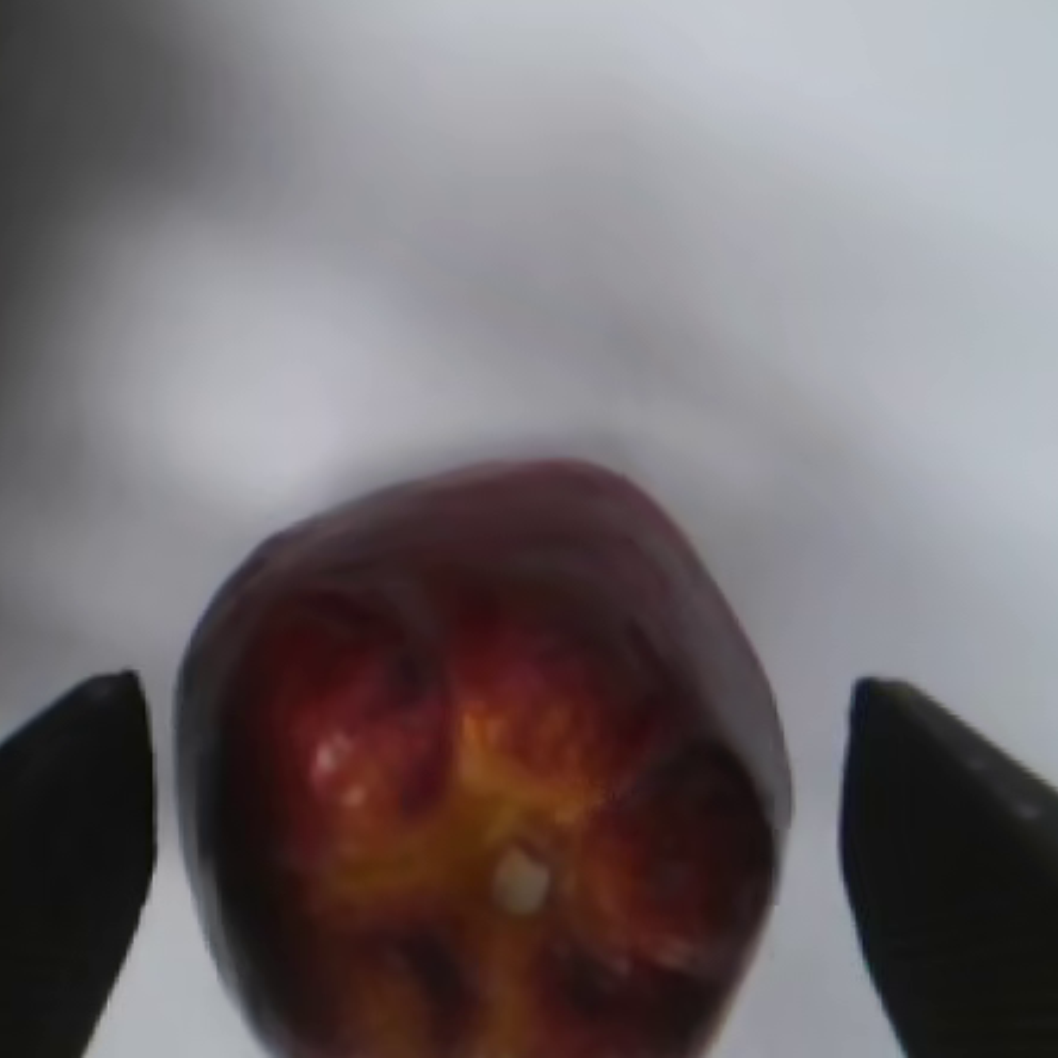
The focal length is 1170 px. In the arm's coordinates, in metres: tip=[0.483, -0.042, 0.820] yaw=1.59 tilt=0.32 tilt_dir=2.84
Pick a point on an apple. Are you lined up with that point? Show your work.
Apple: at (480, 751)
Going straight down, the gripper lands at: (498, 769)
Offset right in the picture ≈ -0.005 m
Offset up in the picture ≈ 0.008 m
Picture right, in the arm's axes = (cos(yaw), sin(yaw)) = (cos(1.59), sin(1.59)) = (-0.019, 1.000)
Picture up, in the arm's axes = (-sin(yaw), cos(yaw)) = (-1.000, -0.019)
Move = offset right · picture right + offset up · picture up = -0.005 · (-0.019, 1.000) + 0.008 · (-1.000, -0.019) = (-0.008, -0.005) m
New position = tip + move = (0.483, -0.042) + (-0.008, -0.005) = (0.475, -0.047) m
Length of the move = √((-0.008)² + (-0.005)²) = 0.009 m
Lined up (within 0.02 m)? 0.009 < 0.02, so yes
